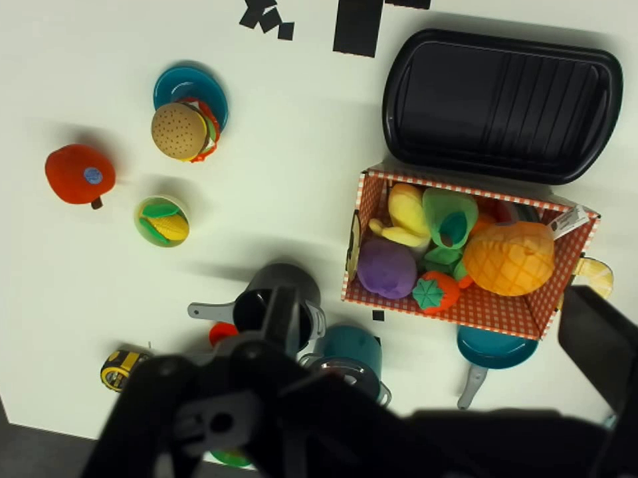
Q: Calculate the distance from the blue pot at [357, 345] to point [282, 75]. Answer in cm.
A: 39.0 cm
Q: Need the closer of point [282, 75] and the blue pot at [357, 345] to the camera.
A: point [282, 75]
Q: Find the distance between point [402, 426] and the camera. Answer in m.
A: 0.084 m
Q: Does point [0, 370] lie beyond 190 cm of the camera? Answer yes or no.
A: no
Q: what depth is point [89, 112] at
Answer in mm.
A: 658 mm
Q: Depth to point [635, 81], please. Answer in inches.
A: 20.6 in
